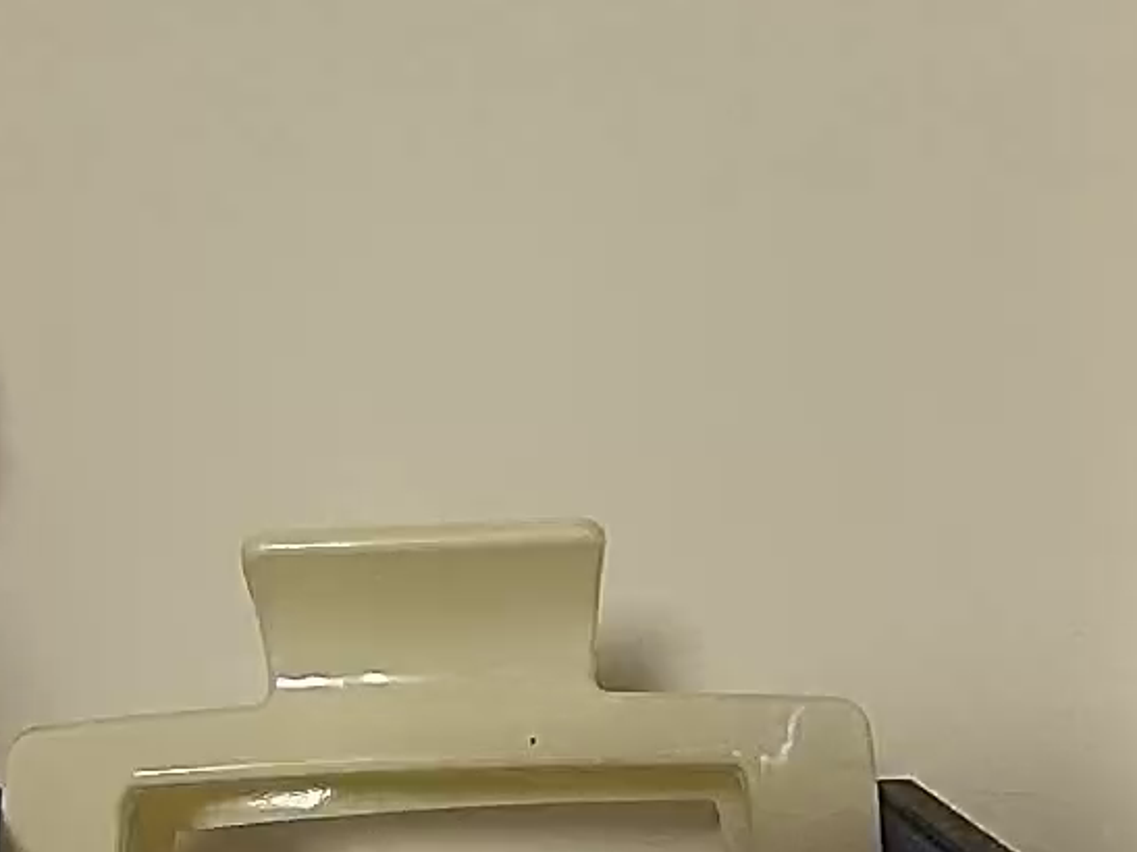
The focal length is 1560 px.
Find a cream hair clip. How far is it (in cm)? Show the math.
Position in the image: (439, 826)
Opposite edges: (10, 800), (873, 753)
Size in the image = √((873 − 10)² + (800 − 753)²) = 864 px
Actual size ≈ 7.6 cm
Depth = focal length × actual size ÷ size in the image = 1560 × 7.6 ÷ 864 = 13.7 cm
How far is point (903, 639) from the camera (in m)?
0.20
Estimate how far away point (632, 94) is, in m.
0.22
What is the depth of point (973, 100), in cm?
21.6
